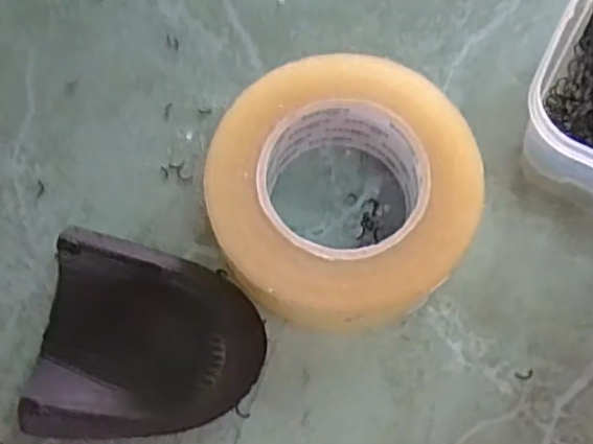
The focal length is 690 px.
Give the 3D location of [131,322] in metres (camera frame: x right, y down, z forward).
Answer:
(-0.079, 0.048, 0.329)

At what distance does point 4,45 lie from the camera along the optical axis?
1.383 ft

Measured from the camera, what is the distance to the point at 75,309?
333mm

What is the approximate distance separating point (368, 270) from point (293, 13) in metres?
0.183

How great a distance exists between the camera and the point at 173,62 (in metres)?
0.411

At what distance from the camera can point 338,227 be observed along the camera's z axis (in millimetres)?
375

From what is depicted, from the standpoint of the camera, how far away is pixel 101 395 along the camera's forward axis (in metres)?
0.317

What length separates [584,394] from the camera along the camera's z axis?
0.348 meters

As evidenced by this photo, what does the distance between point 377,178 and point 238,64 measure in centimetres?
10.8

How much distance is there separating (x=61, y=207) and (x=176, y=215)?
0.212ft

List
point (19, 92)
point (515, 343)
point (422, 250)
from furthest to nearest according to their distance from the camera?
point (19, 92), point (515, 343), point (422, 250)

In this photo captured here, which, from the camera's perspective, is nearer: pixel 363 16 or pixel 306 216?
pixel 306 216

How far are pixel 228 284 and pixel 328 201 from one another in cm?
7.6

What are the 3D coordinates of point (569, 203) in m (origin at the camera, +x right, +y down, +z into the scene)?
(0.145, -0.010, 0.377)

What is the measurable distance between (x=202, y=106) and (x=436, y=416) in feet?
0.697

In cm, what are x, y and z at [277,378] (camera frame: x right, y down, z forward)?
(-1.0, 7.9, 35.0)

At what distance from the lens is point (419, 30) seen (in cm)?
41.4

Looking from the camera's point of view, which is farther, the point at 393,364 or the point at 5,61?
the point at 5,61

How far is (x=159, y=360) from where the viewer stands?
0.327 meters

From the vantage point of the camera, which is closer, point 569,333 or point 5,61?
point 569,333

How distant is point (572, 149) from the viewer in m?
0.317

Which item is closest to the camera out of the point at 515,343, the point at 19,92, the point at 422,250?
the point at 422,250

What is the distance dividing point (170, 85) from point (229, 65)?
0.121ft
